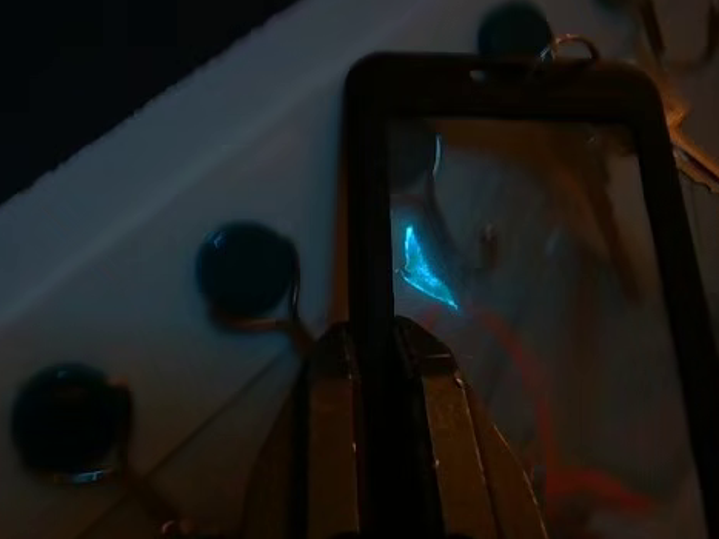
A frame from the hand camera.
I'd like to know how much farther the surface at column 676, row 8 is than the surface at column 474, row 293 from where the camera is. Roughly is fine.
55mm
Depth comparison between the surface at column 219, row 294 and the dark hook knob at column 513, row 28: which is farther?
the dark hook knob at column 513, row 28
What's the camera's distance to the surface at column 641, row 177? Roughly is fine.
134mm
